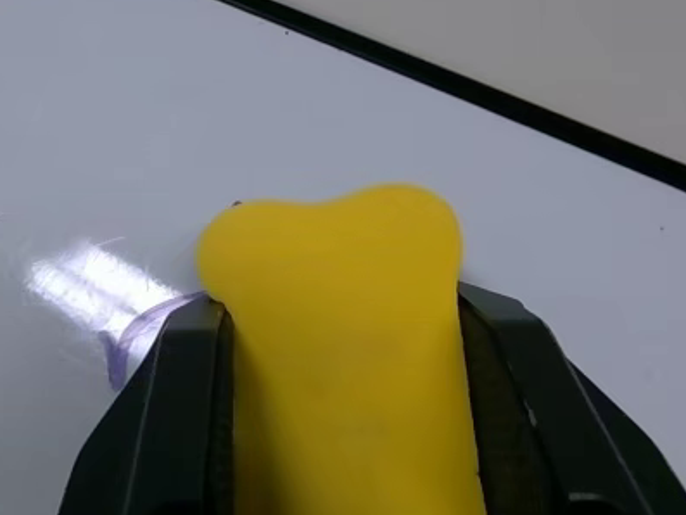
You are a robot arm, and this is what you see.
Let me check the distance from the surface at <109, 420> to the surface at <344, 52>. No need to be exact.
That's roughly 8 centimeters.

Depth difference? the surface at <344, 52> vs. the surface at <310, 381>. No need to be exact.
That's about 4 centimeters.

Does the gap between the lens and the surface at <406, 476> exceed 5 centimeters? Return a boolean.
True

Looking at this photo, what's the depth of the surface at <609, 424>? No need to be exact.
Its depth is about 7 centimeters.

How far is the surface at <412, 282> from me, looking through this camera? No need to be exact.
Close to 10 centimeters.

Depth of the surface at <320, 206> from the viewer? No need to be exact.
Depth: 10 centimeters.

